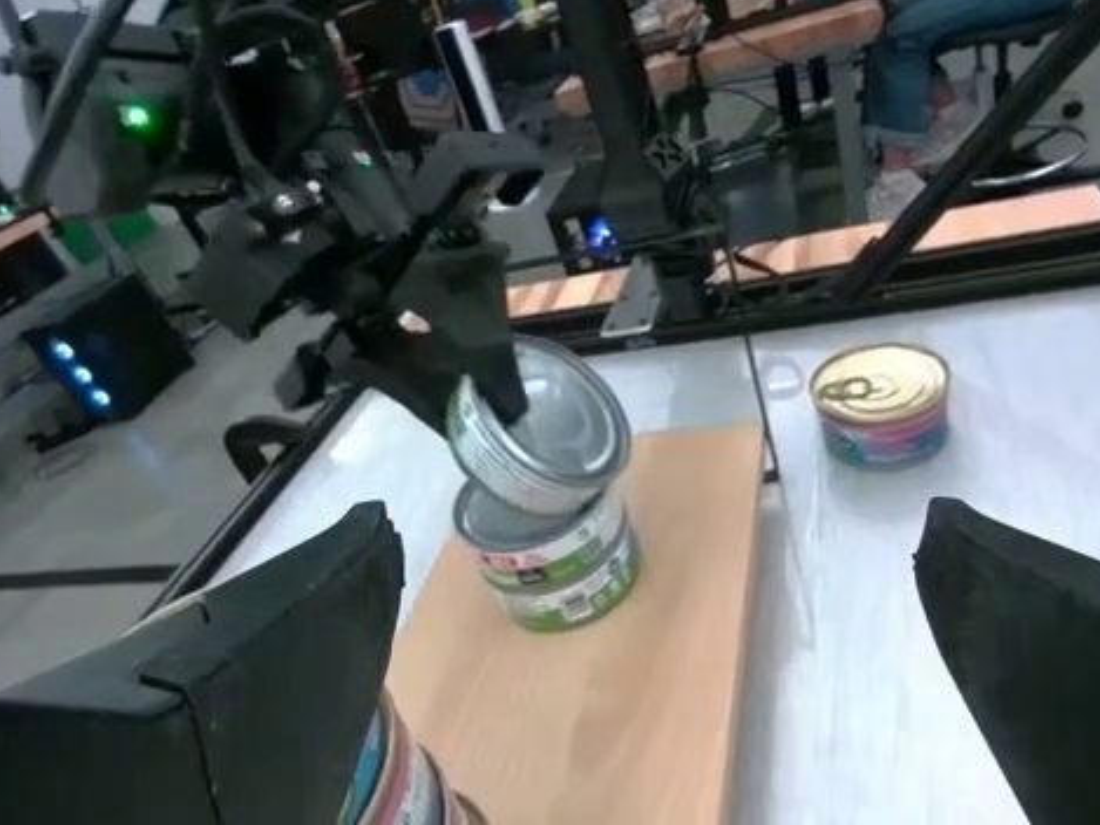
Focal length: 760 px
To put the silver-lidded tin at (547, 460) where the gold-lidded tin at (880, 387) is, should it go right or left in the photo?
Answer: Right
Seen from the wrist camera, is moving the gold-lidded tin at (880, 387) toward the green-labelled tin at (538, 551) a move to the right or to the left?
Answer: Left
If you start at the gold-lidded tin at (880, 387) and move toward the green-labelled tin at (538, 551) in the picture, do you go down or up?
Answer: Down
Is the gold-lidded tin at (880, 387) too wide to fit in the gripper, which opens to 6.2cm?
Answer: Yes
